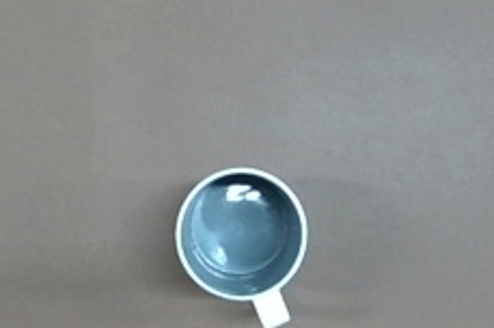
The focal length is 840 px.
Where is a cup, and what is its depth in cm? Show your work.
Position in the image: (242, 221)
Opposite edges: (214, 295), (285, 184)
Size in the image = √((285 - 214)² + (295 - 184)²) = 132 px
True size ≈ 9.3 cm
Depth = focal length · true size / size in the image = 840 · 9.3 / 132 = 59.2 cm
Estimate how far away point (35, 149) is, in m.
0.611
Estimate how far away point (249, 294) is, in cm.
58.6
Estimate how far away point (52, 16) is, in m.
0.598
